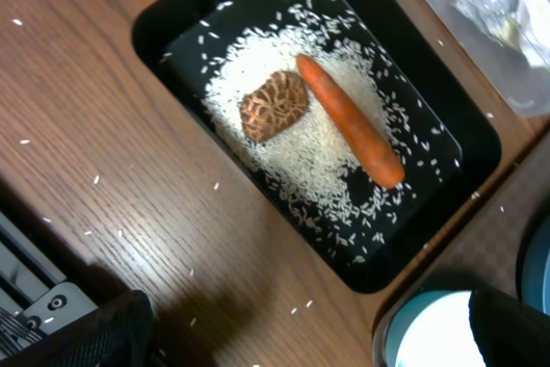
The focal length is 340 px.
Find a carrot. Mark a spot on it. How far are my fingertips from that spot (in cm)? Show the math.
Where the fingertips would meet: at (308, 307), depth ≈ 9.5 cm
Carrot: at (369, 147), depth ≈ 27.5 cm
Ahead = object depth - fingertip depth = 27.5 - 9.5 = 18.0 cm
Right of the fingertips ≈ 4.8 cm
Down from the fingertips ≈ -6.7 cm
Total distance = √(ahead² + right² + down²) = √(18.0² + 4.8² + (-6.7)²) = 19.8 cm
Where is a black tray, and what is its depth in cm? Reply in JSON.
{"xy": [168, 27], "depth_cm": 25.9}
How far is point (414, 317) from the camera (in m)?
0.27
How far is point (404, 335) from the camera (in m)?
0.26
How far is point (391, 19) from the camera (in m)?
0.28
